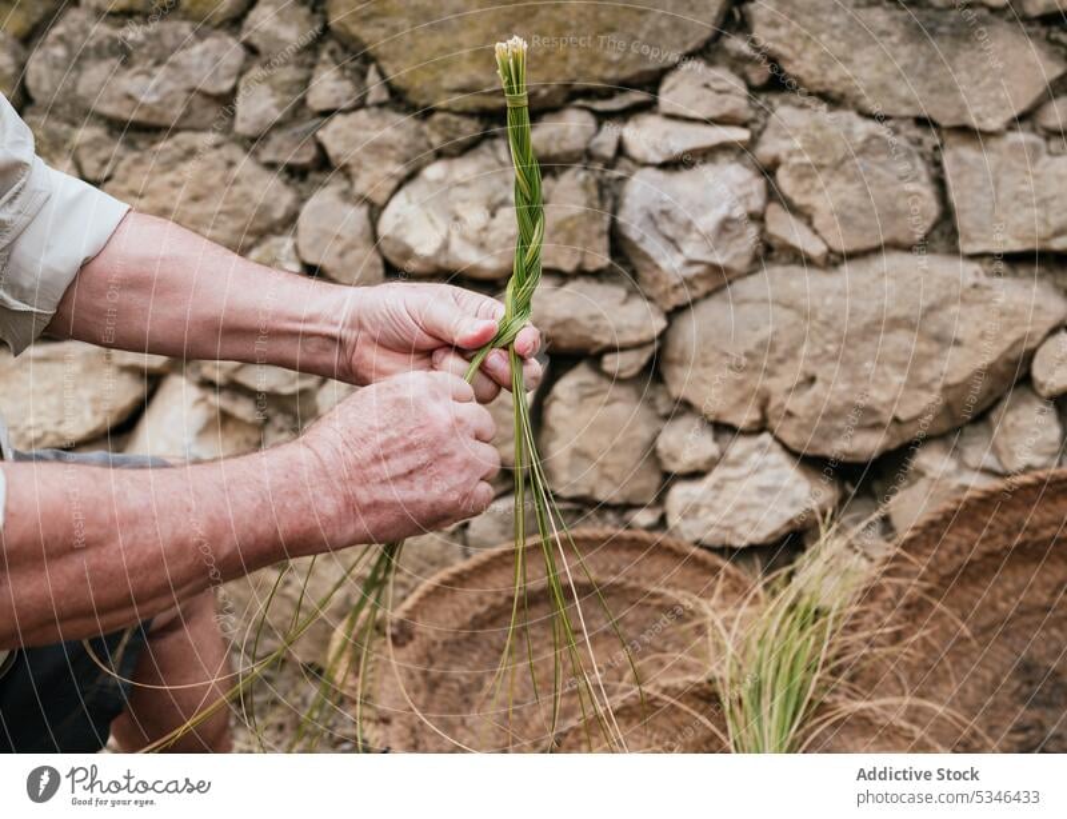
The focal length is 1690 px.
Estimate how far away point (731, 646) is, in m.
1.578
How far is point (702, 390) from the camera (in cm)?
174.2
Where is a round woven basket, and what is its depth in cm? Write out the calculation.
Location: (508, 706)
Edge pixels: (348, 686), (748, 582)
Size in pixels = sqrt((748 - 348)^2 + (686 - 582)^2) = 413 px
Real size: about 42.0 cm
Depth = focal length * real size / size in pixels = 1690 * 42.0 / 413 = 171.9 cm
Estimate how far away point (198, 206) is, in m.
1.762
